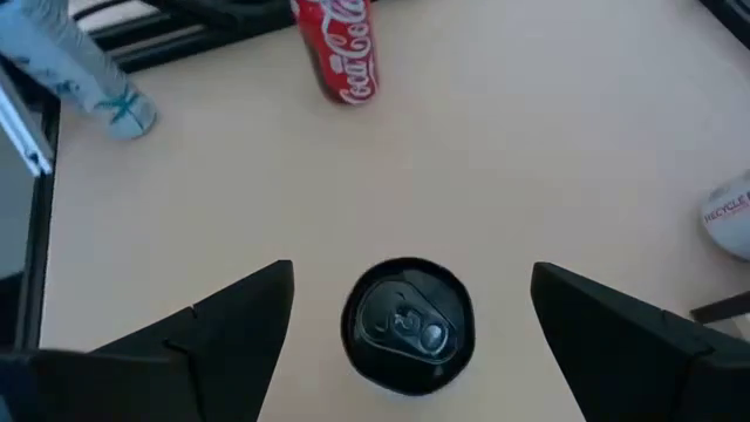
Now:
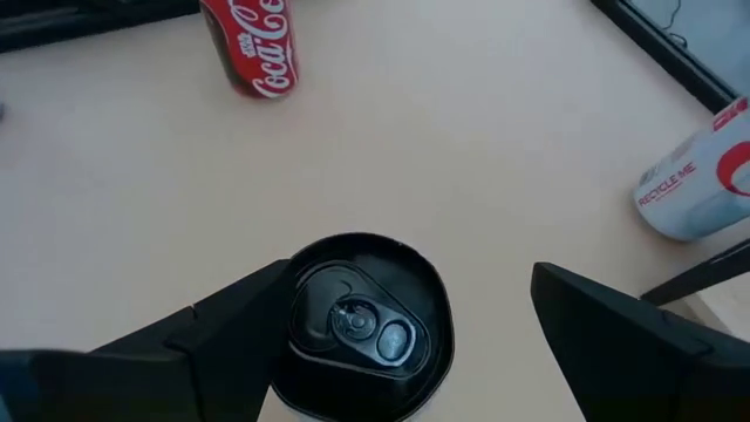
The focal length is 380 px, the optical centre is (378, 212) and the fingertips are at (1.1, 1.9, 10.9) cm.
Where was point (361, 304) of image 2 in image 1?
[410, 310]
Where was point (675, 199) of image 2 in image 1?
[743, 219]
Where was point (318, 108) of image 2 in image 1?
[395, 114]
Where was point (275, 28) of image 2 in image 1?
[360, 49]
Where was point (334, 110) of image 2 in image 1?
[410, 116]
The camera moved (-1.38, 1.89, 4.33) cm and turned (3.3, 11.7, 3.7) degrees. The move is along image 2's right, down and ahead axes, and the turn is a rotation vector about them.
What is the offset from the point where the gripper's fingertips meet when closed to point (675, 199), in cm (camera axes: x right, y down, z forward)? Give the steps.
Same point in image 1: (743, 219)
Lens distortion: small
With the camera's turn undone = (743, 219) rotated by (-3.3, -11.7, -3.7) degrees = (617, 220)
Disparity in x = 617 - 675 = -58 px
Pixels from centre = 617 - 378 = 239 px
Depth = (focal length · move right - pixels from centre · move ahead) / disparity = (380 · (-1.38) - 239 · 4.33) / (-58) = (-524.4 - 1034.87) / (-58) = -1559.27 / (-58) = 26.9 cm
Right of the camera ≈ 21.4 cm
Down from the camera ≈ -0.9 cm
Offset = (right, down, depth) - fingertips = (21.4, -0.9, 26.9) - (1.1, 1.9, 10.9) = (20.3, -2.8, 16.0) cm
Between the fingers? no
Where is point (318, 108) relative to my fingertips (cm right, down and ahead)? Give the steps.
Same point in image 1: (395, 114)
Lens distortion: small
With the camera's turn undone = (395, 114) rotated by (-3.3, -11.7, -3.7) degrees = (311, 138)
Disparity in y = 138 - 108 = 30 px
Pixels from centre = 138 - 212 = -74 px
Depth = (focal length · move down - pixels from centre · move ahead) / disparity = (380 · 1.89 - (-74) · 4.33) / 30 = (718.2 - (-320.42)) / 30 = 1038.62 / 30 = 34.6 cm
Right of the camera ≈ -5.6 cm
Down from the camera ≈ -9.6 cm
Offset = (right, down, depth) - fingertips = (-5.6, -9.6, 34.6) - (1.1, 1.9, 10.9) = (-6.7, -11.5, 23.7) cm
Between the fingers? no
